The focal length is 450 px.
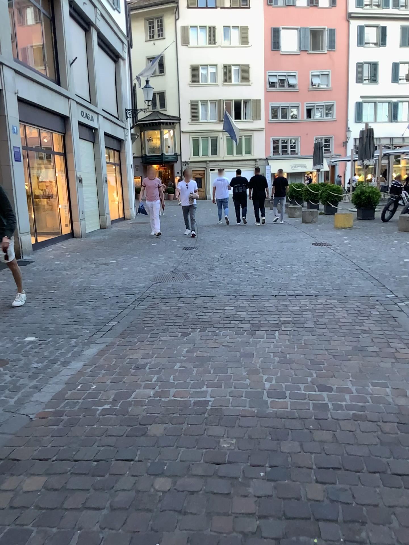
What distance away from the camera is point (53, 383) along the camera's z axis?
3143 millimetres

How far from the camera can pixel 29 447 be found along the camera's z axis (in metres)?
2.35

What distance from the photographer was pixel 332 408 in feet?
8.34

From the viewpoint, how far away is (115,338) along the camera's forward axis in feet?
13.2

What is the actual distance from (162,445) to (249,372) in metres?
1.01

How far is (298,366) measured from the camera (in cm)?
317

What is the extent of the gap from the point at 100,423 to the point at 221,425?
0.68 m

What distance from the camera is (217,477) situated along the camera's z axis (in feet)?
6.51

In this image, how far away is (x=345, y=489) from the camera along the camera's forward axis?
1.87 metres

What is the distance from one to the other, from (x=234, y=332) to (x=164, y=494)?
2185 mm

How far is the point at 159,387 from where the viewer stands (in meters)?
2.94

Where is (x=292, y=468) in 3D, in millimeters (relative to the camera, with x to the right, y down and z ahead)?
(393, 901, 2016)

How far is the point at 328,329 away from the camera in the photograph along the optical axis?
13.0 feet

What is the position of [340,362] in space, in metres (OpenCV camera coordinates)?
(0.98, 0.68, 3.22)

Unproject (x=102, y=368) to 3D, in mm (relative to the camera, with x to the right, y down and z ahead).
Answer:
(-751, 754, 3348)

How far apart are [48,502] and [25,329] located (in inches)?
107

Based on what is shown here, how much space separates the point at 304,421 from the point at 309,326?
68.5 inches
